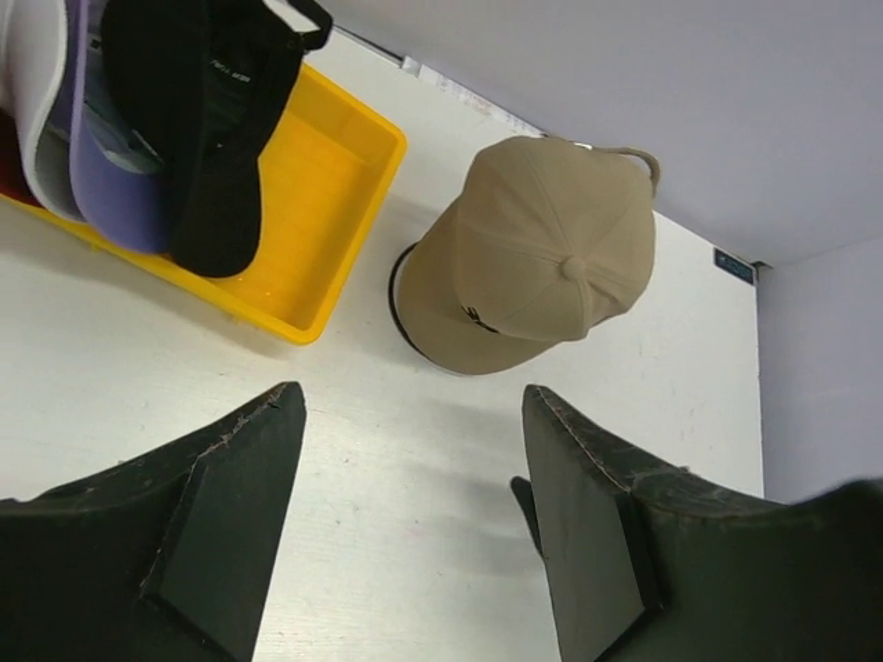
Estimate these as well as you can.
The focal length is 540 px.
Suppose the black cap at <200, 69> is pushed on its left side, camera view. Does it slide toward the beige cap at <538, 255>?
Yes.
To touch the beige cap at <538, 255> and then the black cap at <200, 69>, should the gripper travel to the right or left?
Left.
